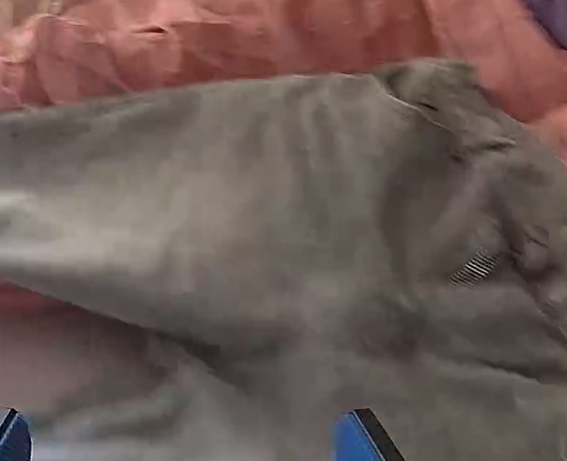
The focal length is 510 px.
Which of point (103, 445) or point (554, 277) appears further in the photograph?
point (554, 277)

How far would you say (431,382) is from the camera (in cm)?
27.8

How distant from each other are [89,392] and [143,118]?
237mm

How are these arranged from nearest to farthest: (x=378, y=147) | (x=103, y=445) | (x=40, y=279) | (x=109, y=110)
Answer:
(x=103, y=445), (x=40, y=279), (x=378, y=147), (x=109, y=110)

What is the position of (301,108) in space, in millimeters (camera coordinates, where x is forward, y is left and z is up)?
(390, -16, 95)

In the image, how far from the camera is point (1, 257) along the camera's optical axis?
311mm

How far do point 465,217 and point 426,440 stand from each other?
0.466ft

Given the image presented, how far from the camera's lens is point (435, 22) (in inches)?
22.14

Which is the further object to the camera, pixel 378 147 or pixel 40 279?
pixel 378 147

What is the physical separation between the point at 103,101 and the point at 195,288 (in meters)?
0.226

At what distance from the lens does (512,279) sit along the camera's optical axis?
30.0cm

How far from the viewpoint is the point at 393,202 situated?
33.3 cm

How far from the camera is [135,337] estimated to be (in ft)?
1.170

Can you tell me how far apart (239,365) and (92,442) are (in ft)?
0.337

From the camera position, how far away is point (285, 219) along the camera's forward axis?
0.344 meters

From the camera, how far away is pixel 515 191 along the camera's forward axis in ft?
1.114

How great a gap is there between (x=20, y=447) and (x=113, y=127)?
0.371m

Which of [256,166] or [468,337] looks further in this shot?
[256,166]

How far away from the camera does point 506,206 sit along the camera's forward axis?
0.330m

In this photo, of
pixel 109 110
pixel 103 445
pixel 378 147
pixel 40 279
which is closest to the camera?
pixel 103 445

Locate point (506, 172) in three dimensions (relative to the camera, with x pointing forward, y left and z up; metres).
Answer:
(0.345, -0.164, 0.044)

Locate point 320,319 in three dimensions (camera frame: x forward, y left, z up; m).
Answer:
(0.300, -0.023, -0.052)

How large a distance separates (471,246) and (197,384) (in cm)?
19.2
